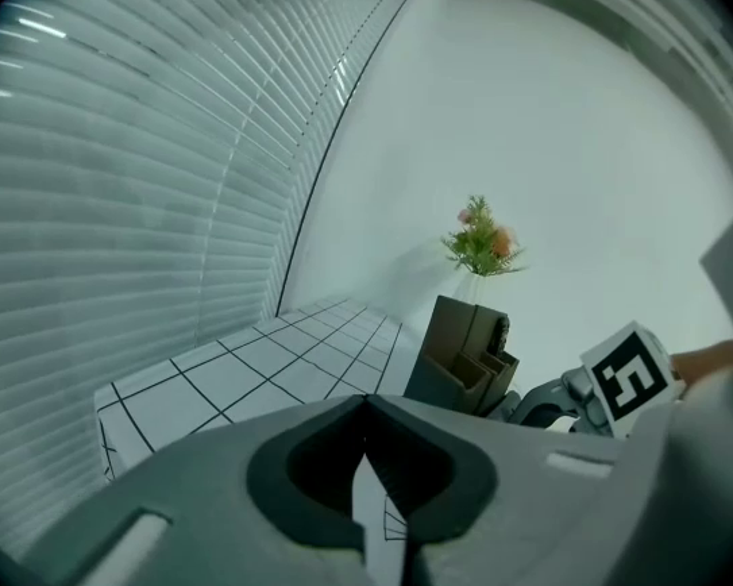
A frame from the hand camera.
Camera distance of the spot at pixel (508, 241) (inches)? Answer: around 14.1 inches
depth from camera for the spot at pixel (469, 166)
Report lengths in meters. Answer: around 0.534 meters
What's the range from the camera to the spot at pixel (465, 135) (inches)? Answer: around 20.6 inches
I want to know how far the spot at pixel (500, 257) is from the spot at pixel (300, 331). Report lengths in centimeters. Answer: around 42.7 centimeters
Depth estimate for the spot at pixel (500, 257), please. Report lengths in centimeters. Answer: around 38.6 centimeters
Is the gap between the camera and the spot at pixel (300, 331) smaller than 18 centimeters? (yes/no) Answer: no
